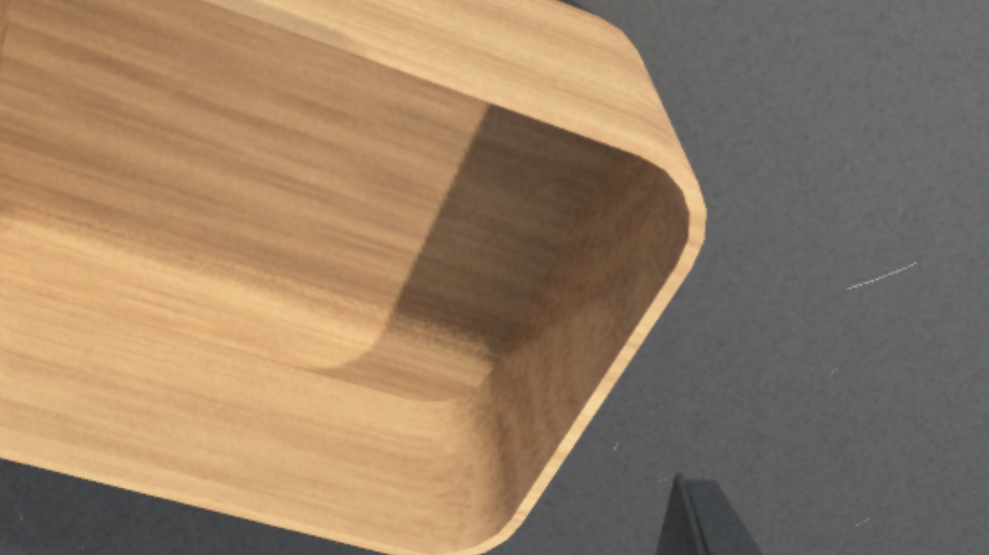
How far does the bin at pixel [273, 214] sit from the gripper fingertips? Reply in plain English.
My estimate: 11.5 cm.
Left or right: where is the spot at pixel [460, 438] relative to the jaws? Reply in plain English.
right
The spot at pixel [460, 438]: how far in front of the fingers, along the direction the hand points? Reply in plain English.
About 9.8 cm.
